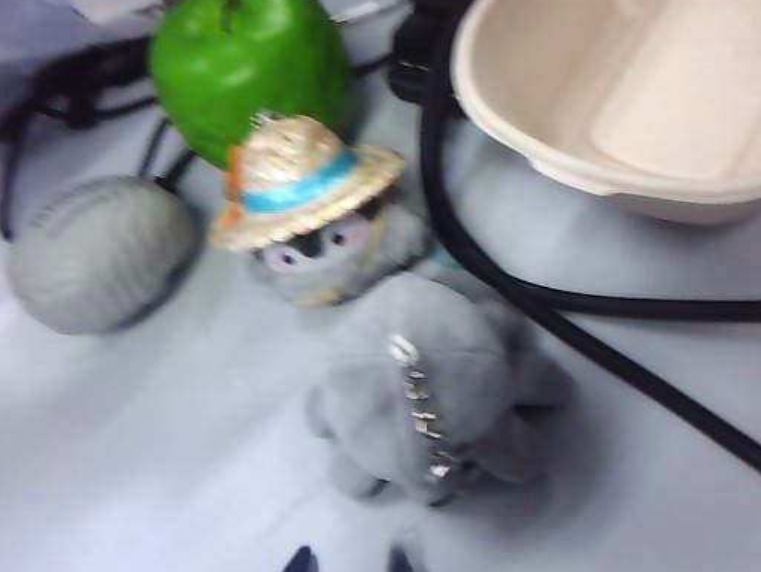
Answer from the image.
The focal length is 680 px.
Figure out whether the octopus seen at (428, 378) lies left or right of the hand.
The octopus seen at (428, 378) is positioned to the gripper's right.
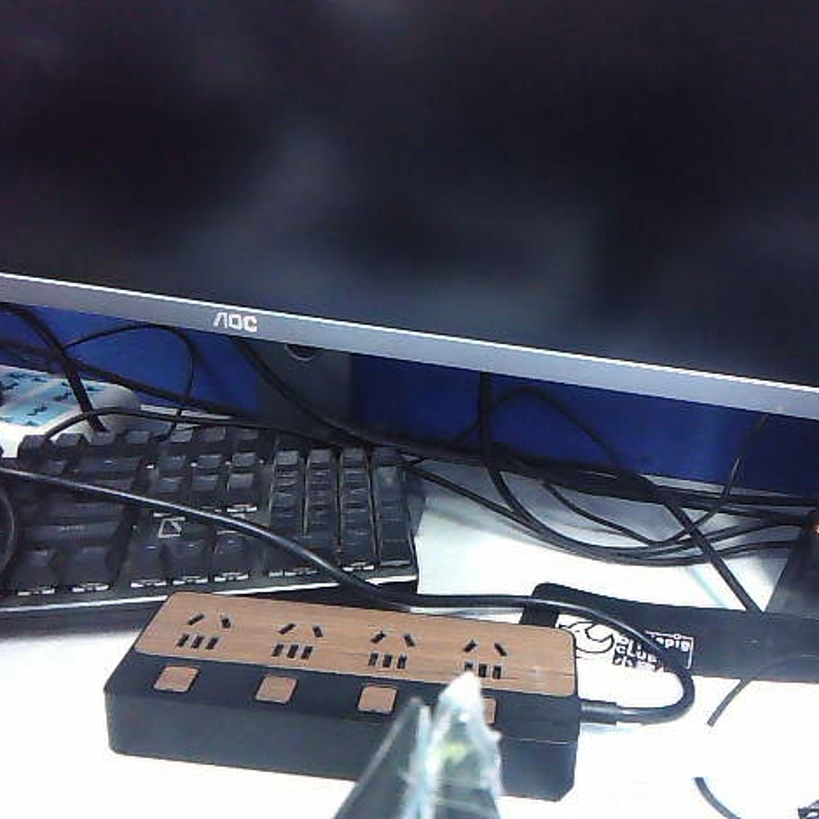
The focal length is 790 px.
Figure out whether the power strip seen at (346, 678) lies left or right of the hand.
The power strip seen at (346, 678) is positioned to the gripper's left.
